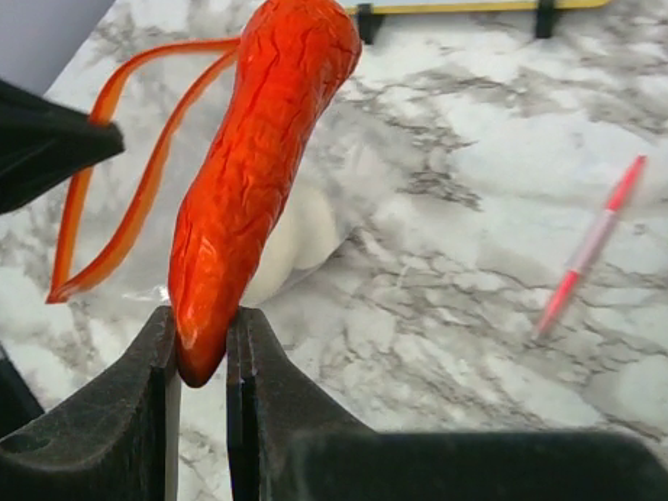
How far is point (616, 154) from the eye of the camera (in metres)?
0.464

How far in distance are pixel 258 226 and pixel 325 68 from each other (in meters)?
0.059

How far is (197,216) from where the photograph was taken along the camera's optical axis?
136 mm

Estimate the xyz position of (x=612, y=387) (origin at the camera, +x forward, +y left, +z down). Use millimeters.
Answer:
(415, -168, 84)

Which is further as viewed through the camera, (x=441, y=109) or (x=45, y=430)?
(x=441, y=109)

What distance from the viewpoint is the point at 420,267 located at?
487mm

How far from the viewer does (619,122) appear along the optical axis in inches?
18.53

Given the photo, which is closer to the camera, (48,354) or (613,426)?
(613,426)

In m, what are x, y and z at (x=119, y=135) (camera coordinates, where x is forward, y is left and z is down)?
(0.325, 0.116, -0.062)

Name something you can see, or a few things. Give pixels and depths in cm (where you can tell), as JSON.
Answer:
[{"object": "bag", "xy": [126, 199]}, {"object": "thin red-pink pen-like stick", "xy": [587, 242], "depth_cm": 44.5}]

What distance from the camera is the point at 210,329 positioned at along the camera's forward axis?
12.7cm

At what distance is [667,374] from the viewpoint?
1.337 feet

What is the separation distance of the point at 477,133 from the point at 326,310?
0.593 feet

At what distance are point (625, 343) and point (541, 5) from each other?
0.818ft

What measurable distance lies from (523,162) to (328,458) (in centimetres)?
47.9

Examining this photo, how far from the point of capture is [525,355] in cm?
43.9

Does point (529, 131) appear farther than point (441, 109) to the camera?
No

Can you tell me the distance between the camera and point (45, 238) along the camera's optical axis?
656 millimetres
